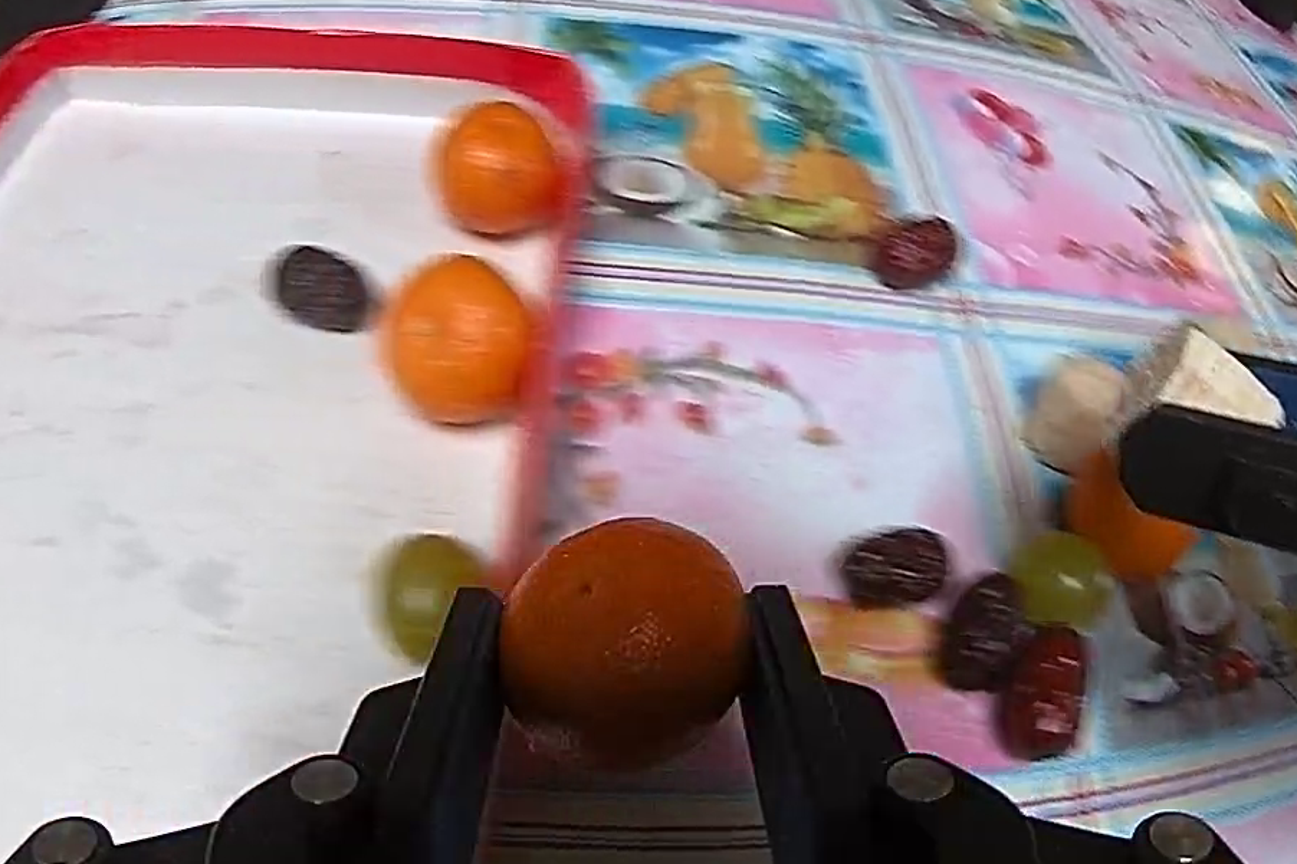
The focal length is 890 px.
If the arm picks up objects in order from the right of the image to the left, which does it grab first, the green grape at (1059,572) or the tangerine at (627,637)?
the green grape

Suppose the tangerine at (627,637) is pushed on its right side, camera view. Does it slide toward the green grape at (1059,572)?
no

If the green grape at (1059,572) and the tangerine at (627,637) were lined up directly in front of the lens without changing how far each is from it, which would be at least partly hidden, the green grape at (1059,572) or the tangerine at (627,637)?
the green grape

